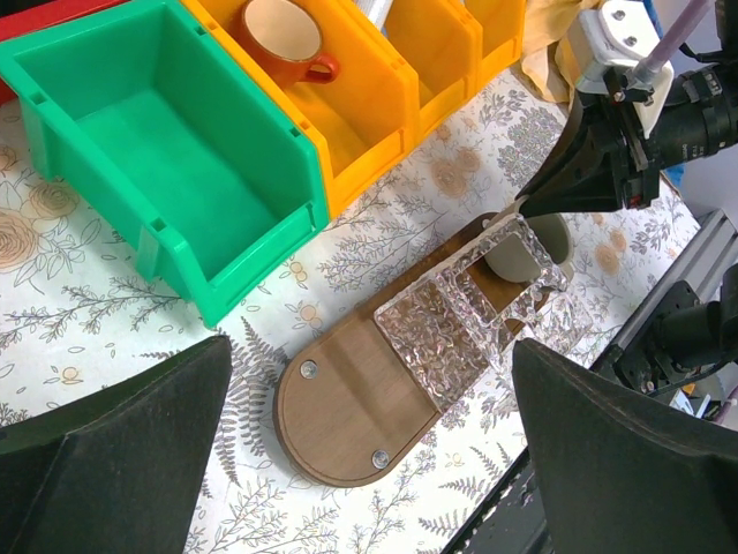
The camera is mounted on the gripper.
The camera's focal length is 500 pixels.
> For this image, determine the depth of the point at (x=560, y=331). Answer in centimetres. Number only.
47.1
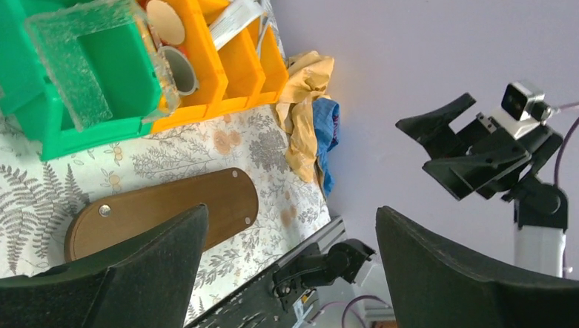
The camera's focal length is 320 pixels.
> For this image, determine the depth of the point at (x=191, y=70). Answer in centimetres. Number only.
44.9
